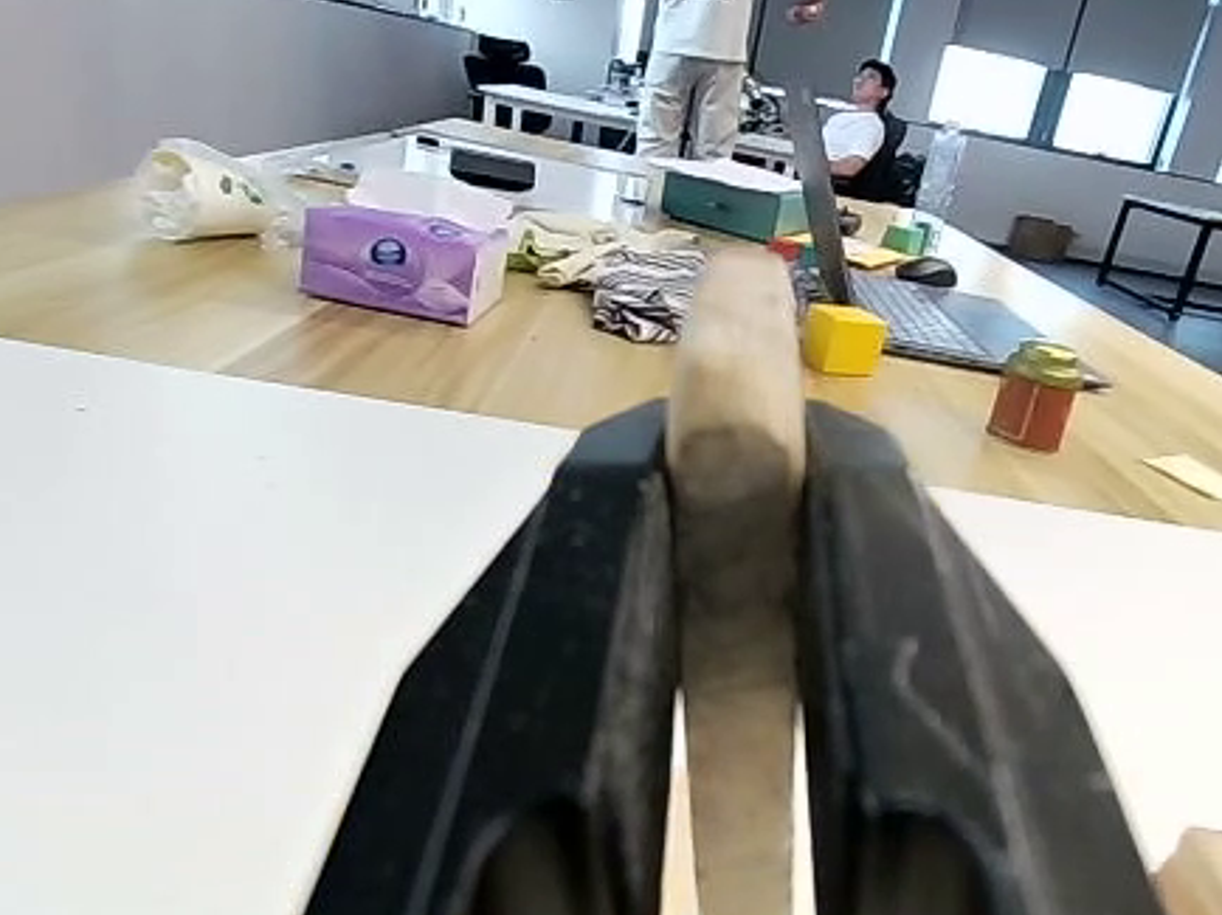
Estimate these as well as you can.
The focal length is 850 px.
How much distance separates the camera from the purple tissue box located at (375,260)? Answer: 59.0cm
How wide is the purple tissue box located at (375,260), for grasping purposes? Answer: 6.8cm
